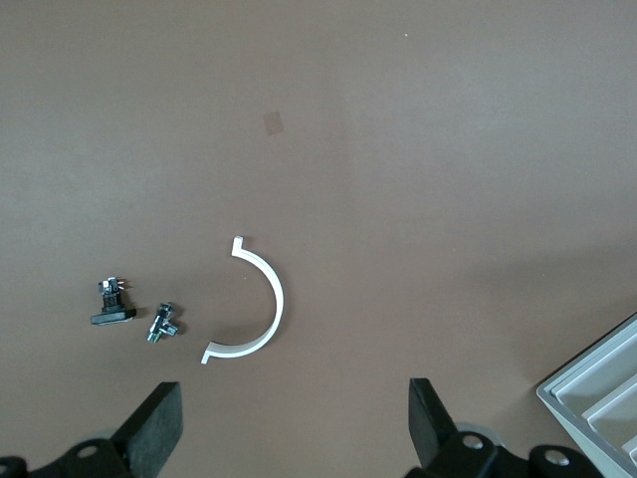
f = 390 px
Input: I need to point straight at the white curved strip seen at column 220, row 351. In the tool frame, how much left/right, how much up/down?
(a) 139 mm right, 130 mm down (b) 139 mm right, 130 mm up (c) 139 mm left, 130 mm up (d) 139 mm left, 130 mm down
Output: d
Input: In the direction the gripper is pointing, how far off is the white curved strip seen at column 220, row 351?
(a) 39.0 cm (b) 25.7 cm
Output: a
